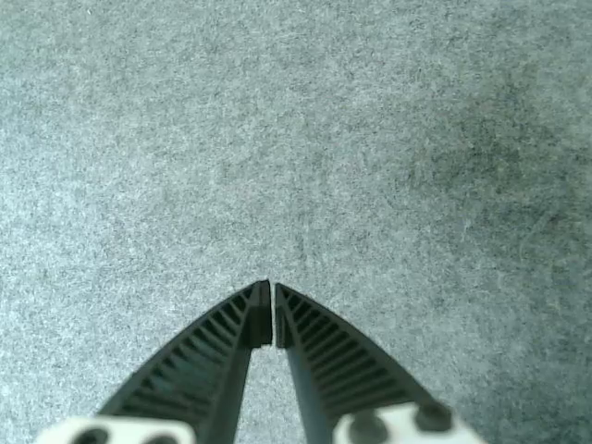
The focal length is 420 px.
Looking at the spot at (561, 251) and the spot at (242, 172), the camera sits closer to the spot at (561, 251).
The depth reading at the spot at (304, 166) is 11.9 inches.
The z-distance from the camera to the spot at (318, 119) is 12.0 inches.
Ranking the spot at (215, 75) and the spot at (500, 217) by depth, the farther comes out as the spot at (215, 75).
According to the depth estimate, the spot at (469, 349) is 10.4 inches from the camera.
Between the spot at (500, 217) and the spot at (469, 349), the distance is 3.4 inches.
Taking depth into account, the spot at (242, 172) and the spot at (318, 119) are 2.7 inches apart.
